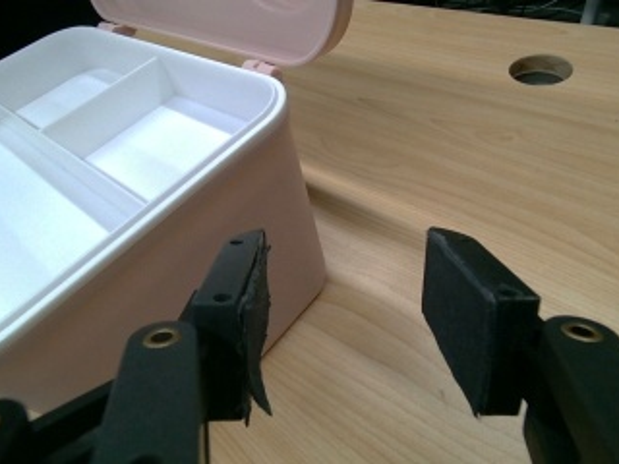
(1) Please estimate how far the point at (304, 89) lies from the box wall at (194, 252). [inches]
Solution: 11.8 in
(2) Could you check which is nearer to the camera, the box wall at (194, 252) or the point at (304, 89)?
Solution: the box wall at (194, 252)
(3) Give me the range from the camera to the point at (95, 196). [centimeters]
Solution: 18.7 cm
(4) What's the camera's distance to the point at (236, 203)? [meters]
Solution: 0.170 m
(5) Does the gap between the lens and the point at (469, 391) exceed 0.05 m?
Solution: yep
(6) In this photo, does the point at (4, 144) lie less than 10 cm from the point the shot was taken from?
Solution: nope
